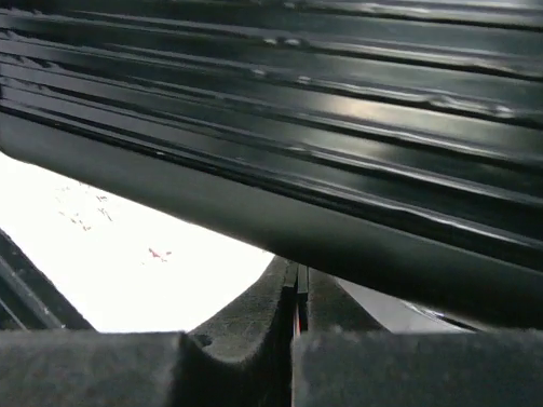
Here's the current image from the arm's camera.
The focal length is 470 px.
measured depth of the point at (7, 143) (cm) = 11.4
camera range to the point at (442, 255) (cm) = 6.1
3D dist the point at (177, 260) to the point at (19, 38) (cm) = 11.2
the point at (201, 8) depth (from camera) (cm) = 7.1
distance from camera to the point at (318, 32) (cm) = 6.1
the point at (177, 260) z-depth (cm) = 19.5
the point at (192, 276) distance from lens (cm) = 19.3
